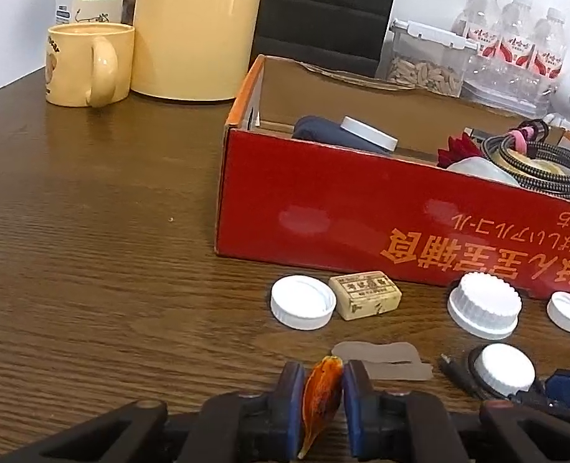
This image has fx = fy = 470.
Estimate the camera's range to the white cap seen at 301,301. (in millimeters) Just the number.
212
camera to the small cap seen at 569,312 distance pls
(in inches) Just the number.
9.4
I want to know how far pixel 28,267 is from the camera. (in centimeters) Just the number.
21.3
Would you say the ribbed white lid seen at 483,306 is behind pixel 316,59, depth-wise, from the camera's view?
nope
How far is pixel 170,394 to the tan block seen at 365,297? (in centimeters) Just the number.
10.2
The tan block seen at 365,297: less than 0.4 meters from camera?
yep
